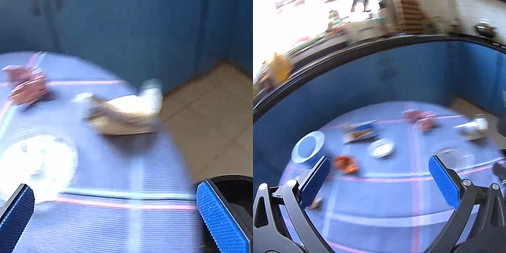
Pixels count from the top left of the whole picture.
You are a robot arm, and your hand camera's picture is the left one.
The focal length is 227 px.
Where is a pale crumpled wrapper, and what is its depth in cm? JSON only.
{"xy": [126, 113], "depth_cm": 21.0}
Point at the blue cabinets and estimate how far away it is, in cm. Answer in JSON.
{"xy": [134, 12], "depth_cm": 70.8}
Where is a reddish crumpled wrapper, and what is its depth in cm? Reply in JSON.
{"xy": [28, 86], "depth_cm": 27.0}
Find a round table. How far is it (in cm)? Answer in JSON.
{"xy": [79, 248], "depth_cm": 15.7}
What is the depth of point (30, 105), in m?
0.274
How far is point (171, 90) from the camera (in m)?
1.143
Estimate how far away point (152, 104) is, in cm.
22.8
